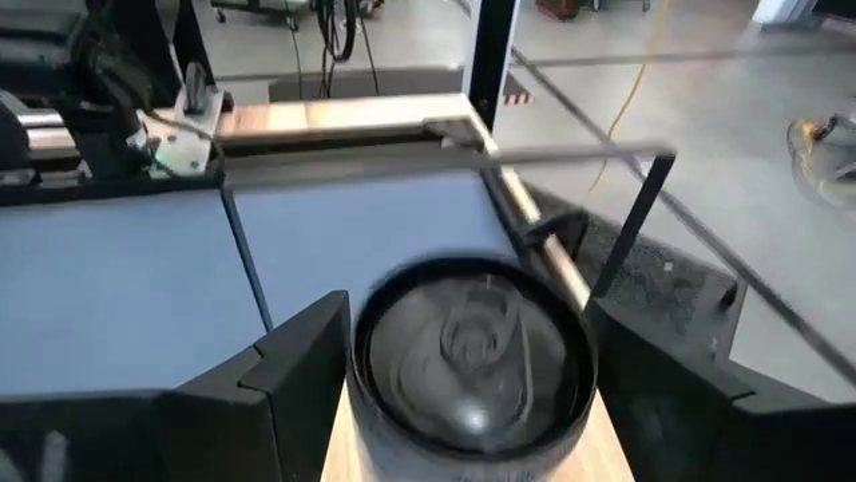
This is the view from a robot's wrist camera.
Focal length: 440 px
gap between jaw tips and the canned beverage? Answer: The separation between the fingertips and the canned beverage measures 2.0 cm.
